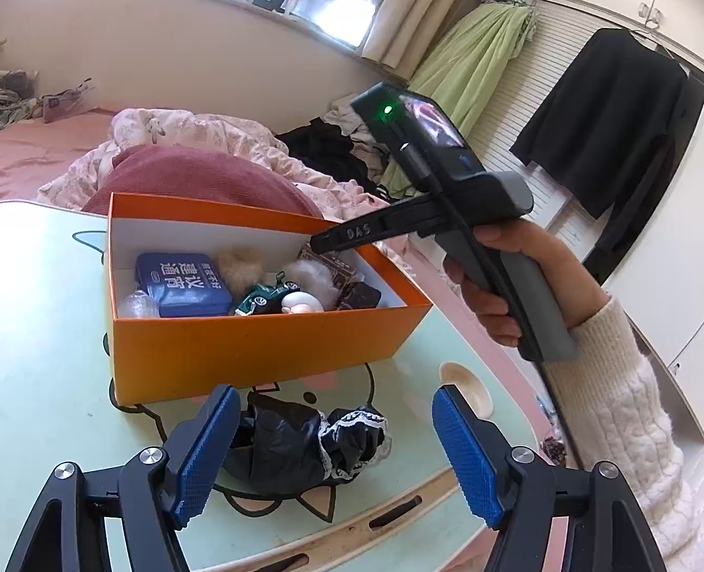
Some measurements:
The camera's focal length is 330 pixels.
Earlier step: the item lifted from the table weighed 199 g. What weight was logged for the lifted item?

199 g

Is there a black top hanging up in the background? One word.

Yes

From the camera, how far is point (548, 452)? Measure in inches. Round it.

25

What's farther from the viewpoint: point (353, 168) or point (90, 149)?

point (353, 168)

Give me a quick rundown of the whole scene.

An open orange box holding a blue packet, fluffy bits, a green toy car and other small items sits on a pale green table, with a crumpled black item with white lace trim in front of it. A hand in a cream knit sleeve holds a grey and black handheld device over the box, and gripper jaws with blue pads are at the bottom of the view. Behind are a bed with pink bedding, a window and hanging clothes.

Identify whichever of point (534, 75) and point (163, 547) lies farther from the camera.

point (534, 75)

What is the depth value of the orange cardboard box at (252, 346)? Measure in inches. Round it.

7

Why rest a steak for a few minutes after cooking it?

Resting helps the meat hold on to its juices when it's cut.

